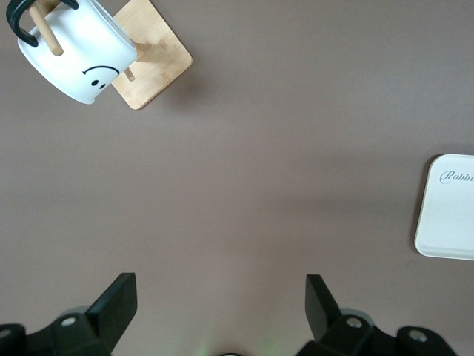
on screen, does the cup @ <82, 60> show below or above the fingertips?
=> In the image, the cup @ <82, 60> is above the fingertips.
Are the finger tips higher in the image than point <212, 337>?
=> Yes.
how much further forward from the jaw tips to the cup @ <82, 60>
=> 15.7 centimetres ahead.
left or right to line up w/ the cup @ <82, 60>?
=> Left, as far as I can tell.
